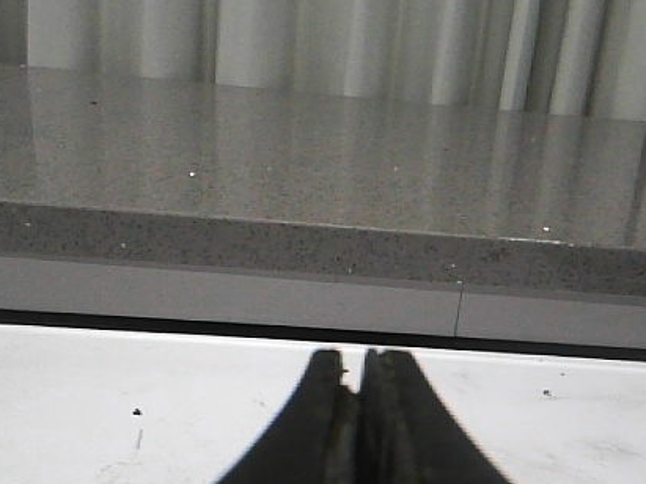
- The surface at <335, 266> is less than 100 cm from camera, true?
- Yes.
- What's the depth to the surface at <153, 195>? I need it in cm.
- 60.5 cm.
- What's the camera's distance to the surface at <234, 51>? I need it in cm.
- 112.7 cm.
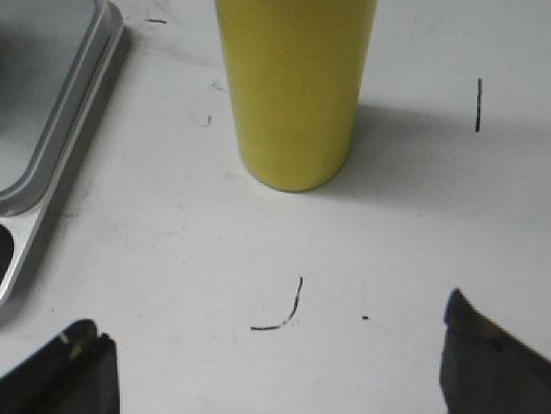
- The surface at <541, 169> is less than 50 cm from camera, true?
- Yes.
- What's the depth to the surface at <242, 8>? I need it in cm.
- 18.1 cm.
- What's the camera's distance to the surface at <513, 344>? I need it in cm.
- 9.6 cm.
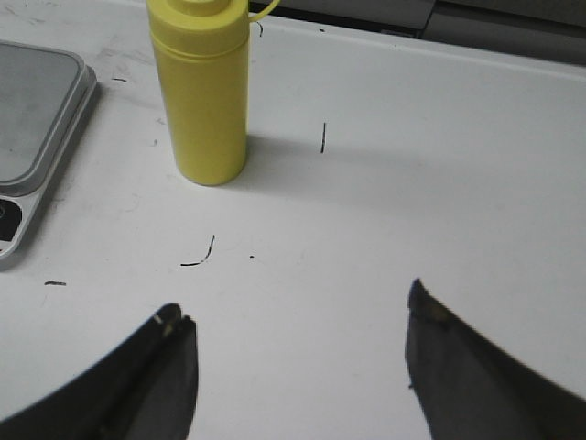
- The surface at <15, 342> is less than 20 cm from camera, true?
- No.
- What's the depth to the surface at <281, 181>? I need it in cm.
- 40.7 cm.
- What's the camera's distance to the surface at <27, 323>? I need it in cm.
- 32.3 cm.
